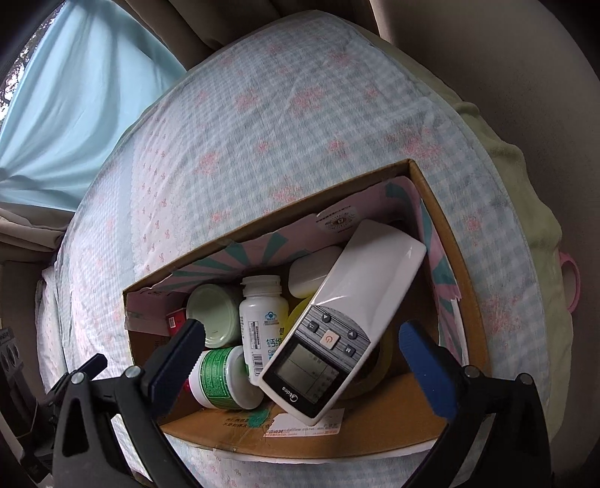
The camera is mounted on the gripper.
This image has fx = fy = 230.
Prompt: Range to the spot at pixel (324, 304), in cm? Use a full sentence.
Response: Relative to the camera, the spot at pixel (324, 304) sits at a depth of 15.8 cm.

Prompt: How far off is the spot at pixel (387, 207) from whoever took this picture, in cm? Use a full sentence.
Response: The camera sees the spot at pixel (387, 207) at a depth of 16.5 cm.

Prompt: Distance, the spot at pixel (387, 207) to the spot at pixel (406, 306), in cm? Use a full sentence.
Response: The distance from the spot at pixel (387, 207) to the spot at pixel (406, 306) is 9.0 cm.

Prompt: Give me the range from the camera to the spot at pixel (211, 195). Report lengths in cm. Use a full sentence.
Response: From the lens, the spot at pixel (211, 195) is about 29.8 cm away.

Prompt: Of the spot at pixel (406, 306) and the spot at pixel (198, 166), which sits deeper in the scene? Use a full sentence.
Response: Comparing how far the spot at pixel (406, 306) and the spot at pixel (198, 166) are from the camera, the farther is the spot at pixel (198, 166).

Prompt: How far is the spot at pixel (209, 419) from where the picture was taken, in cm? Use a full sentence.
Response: From where the picture was taken, the spot at pixel (209, 419) is about 19.6 cm away.

